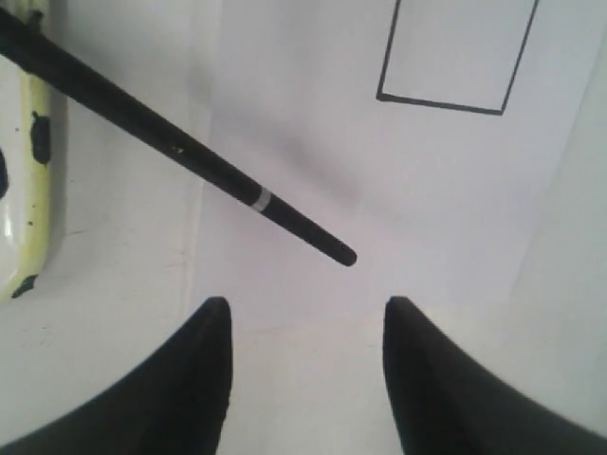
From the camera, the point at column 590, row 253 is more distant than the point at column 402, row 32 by 14.6 cm.
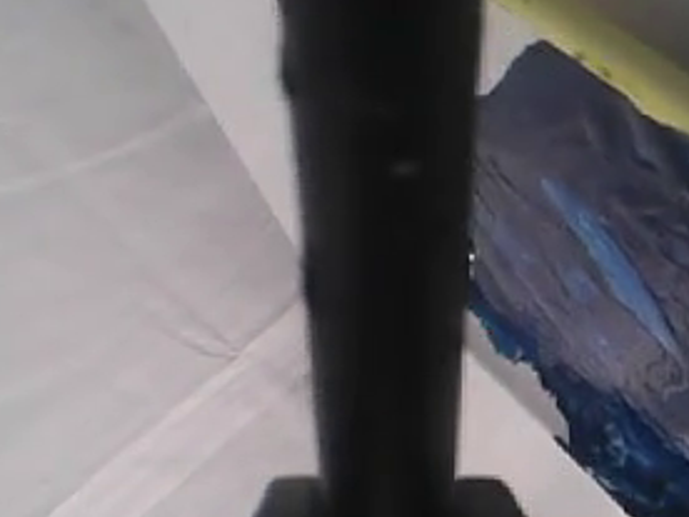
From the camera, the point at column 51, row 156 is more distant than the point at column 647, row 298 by 39.3 cm.
